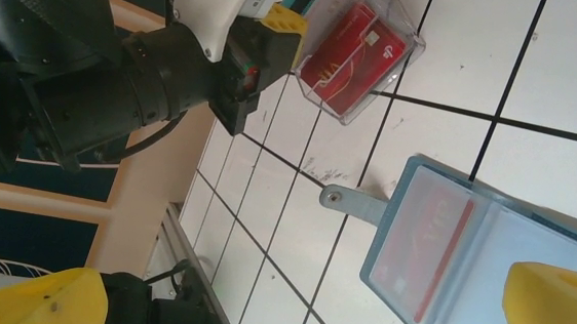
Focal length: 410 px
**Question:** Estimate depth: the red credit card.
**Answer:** 26.2 centimetres

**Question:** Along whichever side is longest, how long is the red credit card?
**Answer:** 8.9 centimetres

